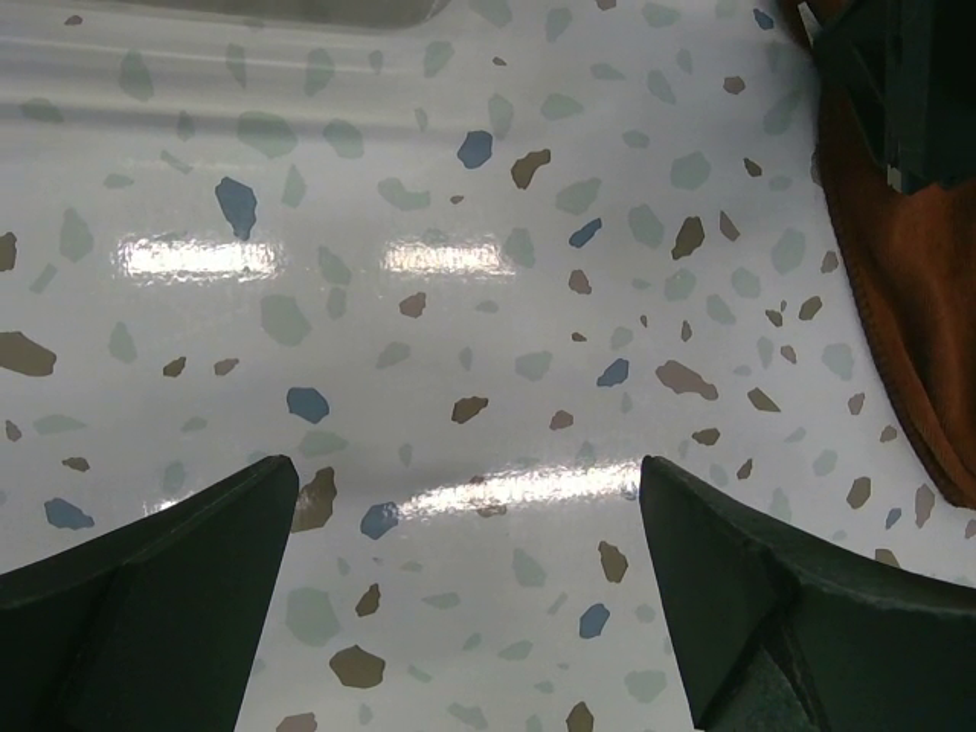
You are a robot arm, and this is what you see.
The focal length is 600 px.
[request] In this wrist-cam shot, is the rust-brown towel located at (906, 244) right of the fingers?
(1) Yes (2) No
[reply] (1)
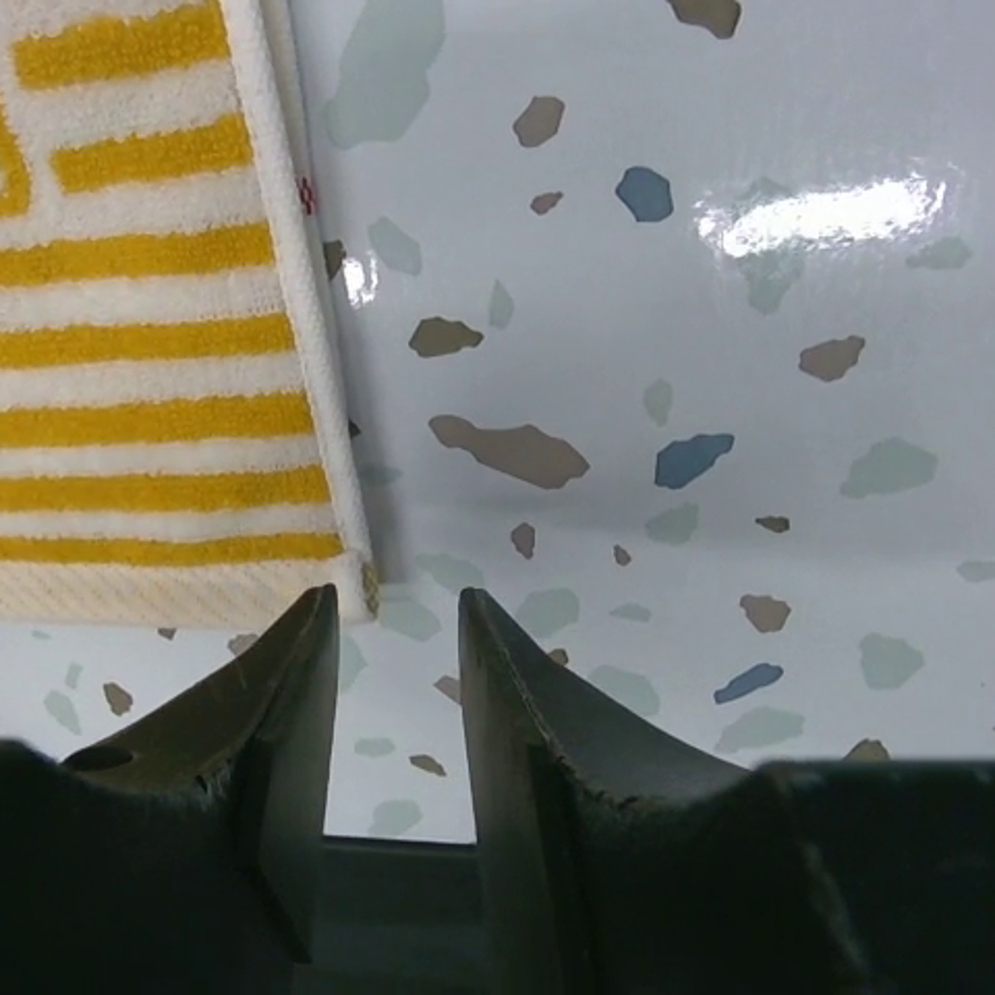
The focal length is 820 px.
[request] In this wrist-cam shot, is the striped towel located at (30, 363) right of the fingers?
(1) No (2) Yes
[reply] (1)
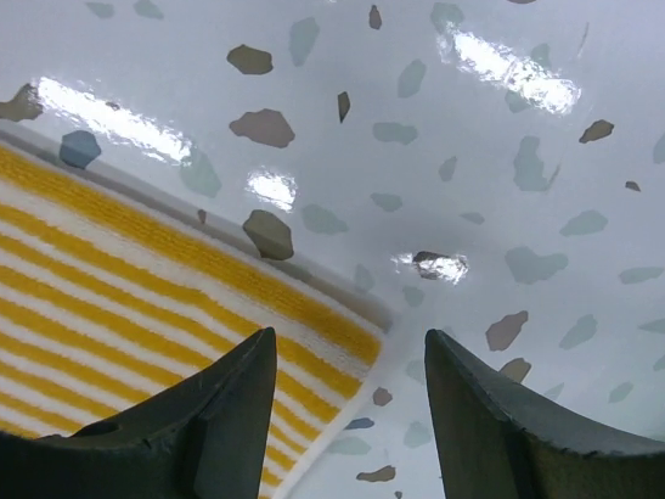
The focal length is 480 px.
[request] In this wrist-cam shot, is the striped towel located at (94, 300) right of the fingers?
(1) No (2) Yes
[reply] (1)
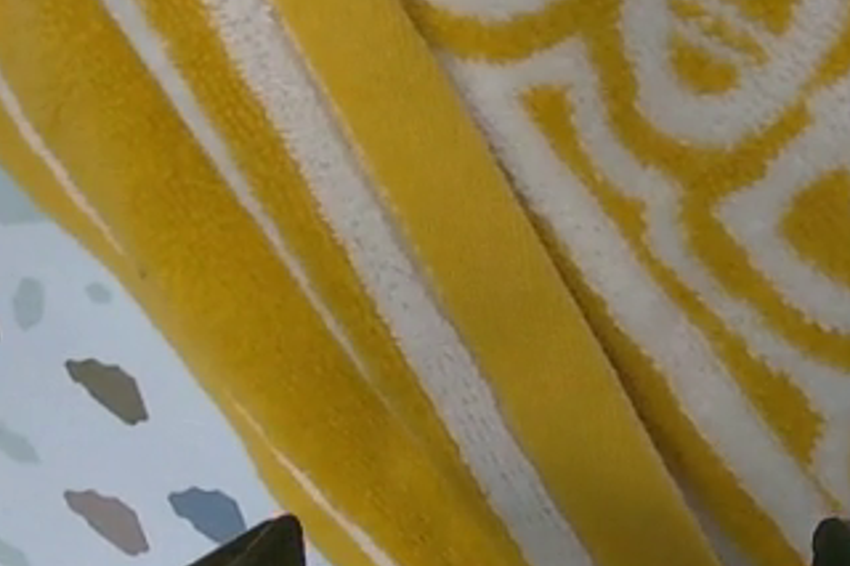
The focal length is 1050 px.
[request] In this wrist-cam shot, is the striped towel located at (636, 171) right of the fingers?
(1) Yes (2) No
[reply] (1)
